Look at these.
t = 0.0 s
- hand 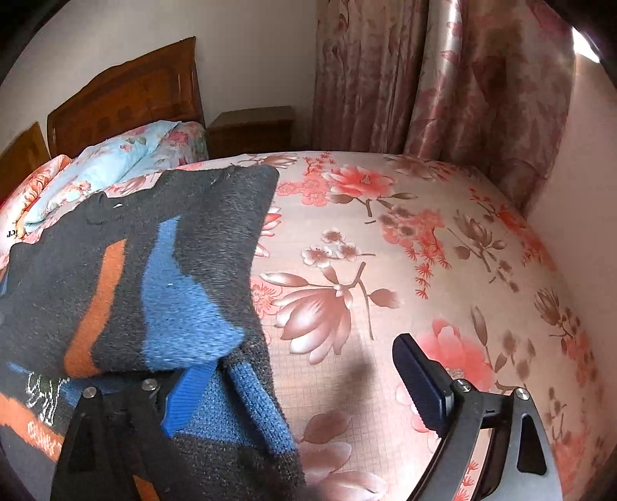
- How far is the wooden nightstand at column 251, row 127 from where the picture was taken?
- Approx. 111.8 cm.
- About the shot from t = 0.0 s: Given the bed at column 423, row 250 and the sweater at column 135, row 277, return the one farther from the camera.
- The bed.
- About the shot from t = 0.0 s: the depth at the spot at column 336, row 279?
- Approx. 16.6 cm.
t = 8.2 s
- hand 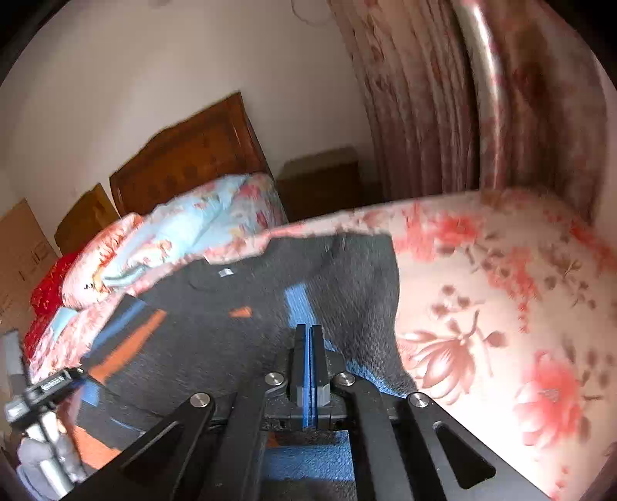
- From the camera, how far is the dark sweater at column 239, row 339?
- Approx. 19.5 cm.
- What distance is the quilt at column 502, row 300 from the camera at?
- Approx. 15.8 cm.
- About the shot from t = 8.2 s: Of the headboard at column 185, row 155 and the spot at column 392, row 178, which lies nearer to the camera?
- The spot at column 392, row 178.
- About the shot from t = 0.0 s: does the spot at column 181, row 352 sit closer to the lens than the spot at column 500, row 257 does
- Yes.
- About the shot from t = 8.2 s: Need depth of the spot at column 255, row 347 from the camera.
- Approx. 18.4 cm.
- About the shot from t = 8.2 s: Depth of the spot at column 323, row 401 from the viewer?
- Approx. 7.0 cm.
